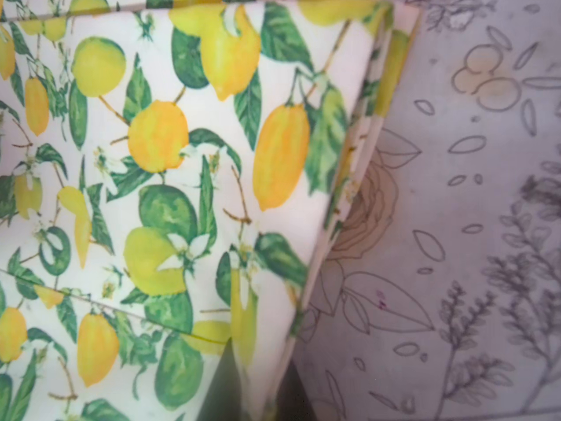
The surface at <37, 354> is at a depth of 128 millimetres.
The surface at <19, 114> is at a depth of 134 millimetres.
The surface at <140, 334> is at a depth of 113 millimetres.
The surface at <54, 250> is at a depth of 127 millimetres.
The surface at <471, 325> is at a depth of 87 millimetres.
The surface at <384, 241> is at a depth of 93 millimetres.
